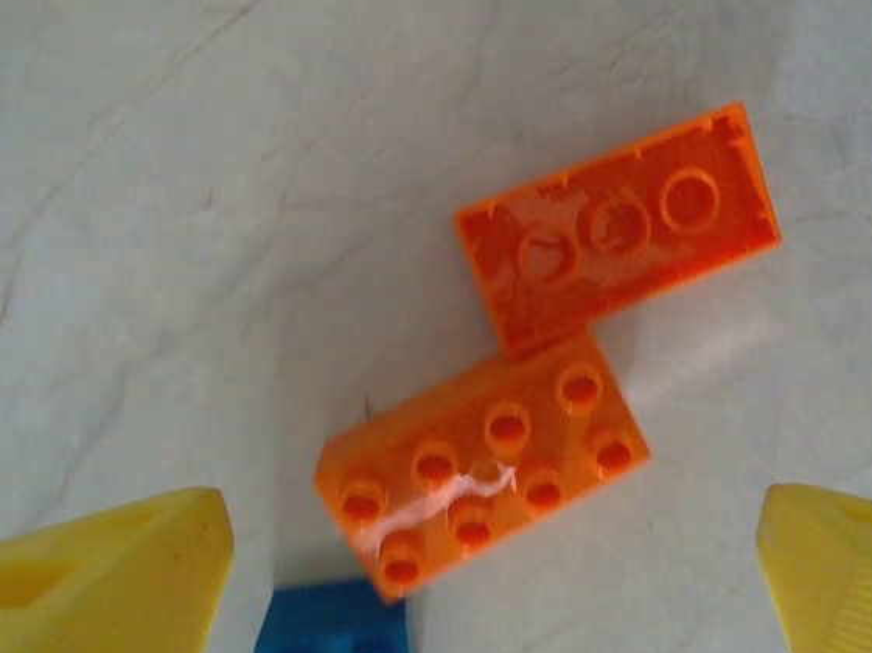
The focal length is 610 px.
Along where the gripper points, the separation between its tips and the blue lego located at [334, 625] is 0.6 in.
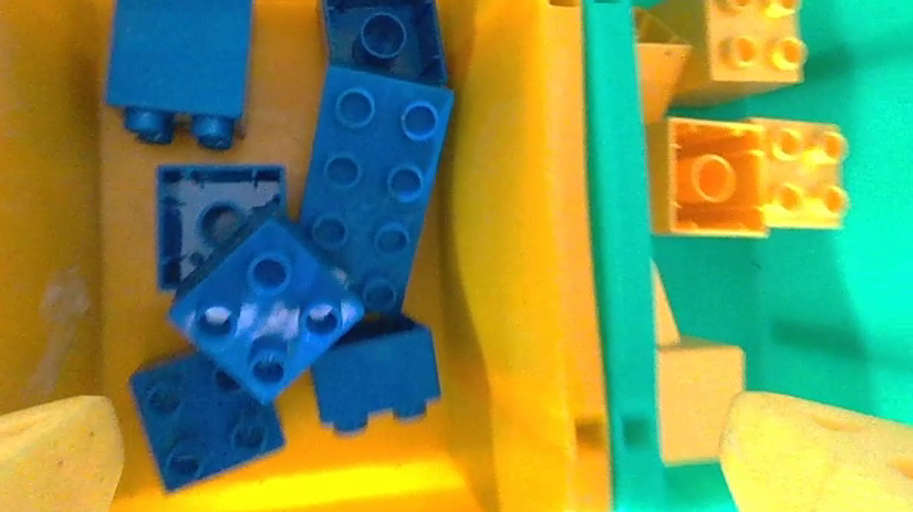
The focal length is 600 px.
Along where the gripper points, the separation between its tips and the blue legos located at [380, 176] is 2.8 in.
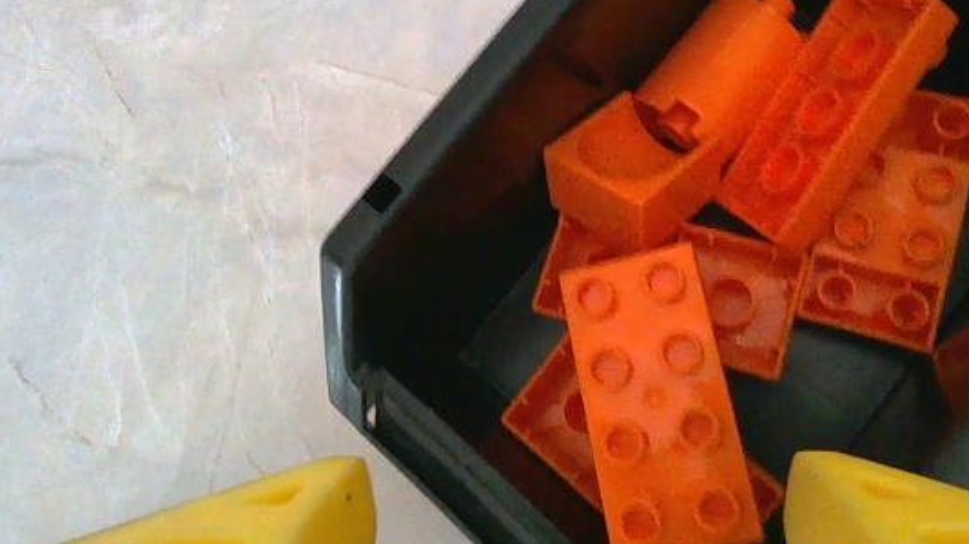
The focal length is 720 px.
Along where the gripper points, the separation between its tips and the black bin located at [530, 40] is 3.0 in.
